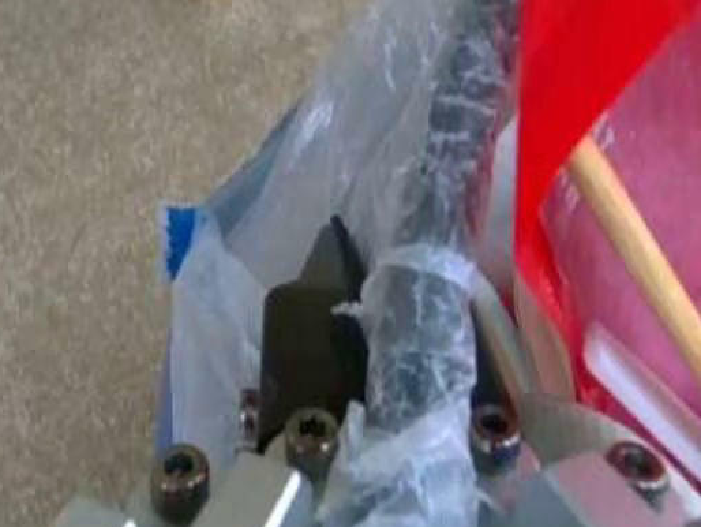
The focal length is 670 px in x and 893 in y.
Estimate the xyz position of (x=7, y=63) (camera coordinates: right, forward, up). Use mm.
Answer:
(-238, 446, 104)

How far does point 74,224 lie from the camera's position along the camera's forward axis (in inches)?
16.25

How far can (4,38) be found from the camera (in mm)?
452

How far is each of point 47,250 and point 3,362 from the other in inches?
2.38

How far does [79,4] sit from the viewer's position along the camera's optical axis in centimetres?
48.5

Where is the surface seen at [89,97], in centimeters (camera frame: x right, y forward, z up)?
(-18.3, 45.5, 8.7)

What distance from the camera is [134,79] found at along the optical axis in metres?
0.472

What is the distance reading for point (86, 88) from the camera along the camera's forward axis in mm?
457

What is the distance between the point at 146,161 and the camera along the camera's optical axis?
0.448 meters

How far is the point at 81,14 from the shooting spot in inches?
18.97

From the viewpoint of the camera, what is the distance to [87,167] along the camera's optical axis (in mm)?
433

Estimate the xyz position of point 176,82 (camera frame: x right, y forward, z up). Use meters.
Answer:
(-0.128, 0.483, 0.100)

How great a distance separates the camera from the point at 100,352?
38.5 cm
